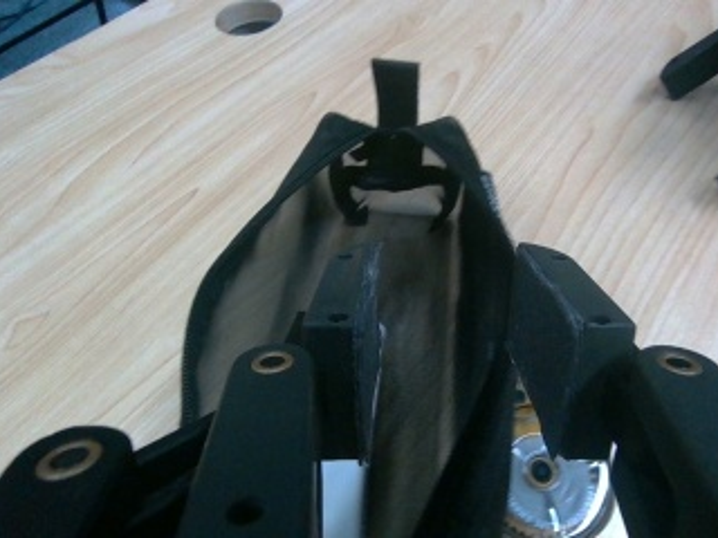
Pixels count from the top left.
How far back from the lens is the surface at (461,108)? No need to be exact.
29 centimetres from the camera.
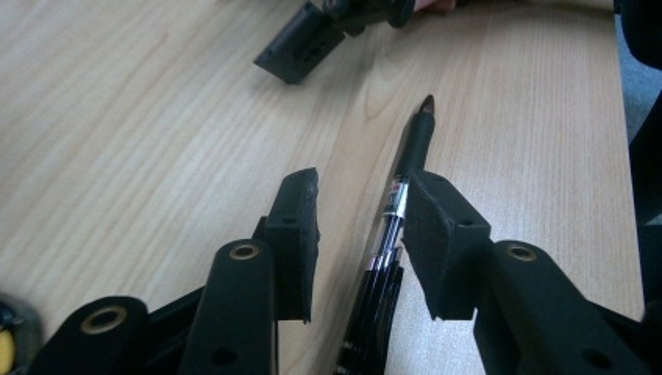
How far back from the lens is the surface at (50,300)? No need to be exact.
12 centimetres from the camera.
